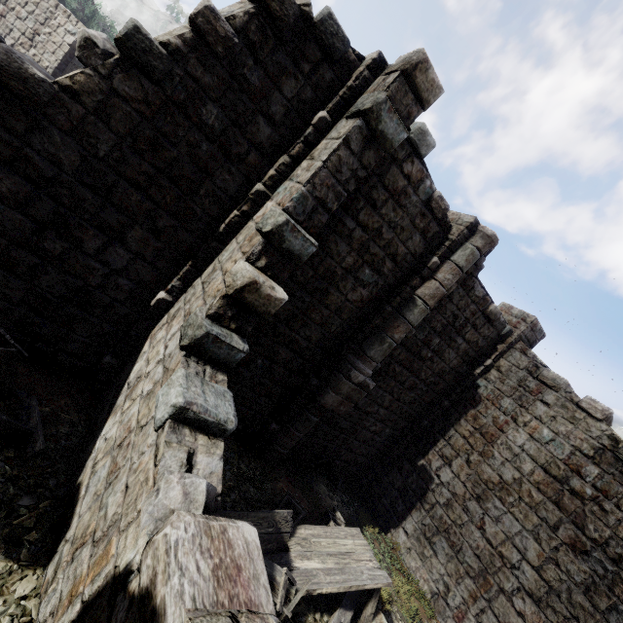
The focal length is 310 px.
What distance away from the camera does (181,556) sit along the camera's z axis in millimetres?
2146

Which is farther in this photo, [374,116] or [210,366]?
[374,116]

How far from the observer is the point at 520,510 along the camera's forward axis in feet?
26.7

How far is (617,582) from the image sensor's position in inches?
258

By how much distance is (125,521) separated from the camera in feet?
9.39

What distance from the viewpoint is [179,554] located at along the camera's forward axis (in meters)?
2.16

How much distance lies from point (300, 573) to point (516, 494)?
6.42m

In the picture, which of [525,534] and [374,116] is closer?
[374,116]

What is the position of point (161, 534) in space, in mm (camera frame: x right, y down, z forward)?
(-1134, 1685, 2350)

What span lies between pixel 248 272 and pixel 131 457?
102 inches

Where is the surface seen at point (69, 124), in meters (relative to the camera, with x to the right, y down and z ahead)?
(-3.52, -2.73, 4.53)

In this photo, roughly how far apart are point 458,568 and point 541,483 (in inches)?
125

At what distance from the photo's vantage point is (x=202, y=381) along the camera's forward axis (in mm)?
3994

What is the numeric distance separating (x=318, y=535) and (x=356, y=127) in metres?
7.81

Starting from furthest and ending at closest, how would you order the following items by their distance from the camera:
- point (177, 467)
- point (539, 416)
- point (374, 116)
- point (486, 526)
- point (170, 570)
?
point (539, 416)
point (486, 526)
point (374, 116)
point (177, 467)
point (170, 570)

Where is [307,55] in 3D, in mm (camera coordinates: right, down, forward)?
(-73, -4275, 5211)

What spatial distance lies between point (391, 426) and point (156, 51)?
11.0 meters

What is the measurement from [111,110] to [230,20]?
7.30 ft

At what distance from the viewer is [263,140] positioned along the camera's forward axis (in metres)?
5.53

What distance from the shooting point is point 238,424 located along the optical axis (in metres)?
8.23

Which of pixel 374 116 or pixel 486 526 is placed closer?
pixel 374 116

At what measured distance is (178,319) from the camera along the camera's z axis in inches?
204

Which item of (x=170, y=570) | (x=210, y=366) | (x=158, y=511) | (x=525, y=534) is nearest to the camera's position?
(x=170, y=570)
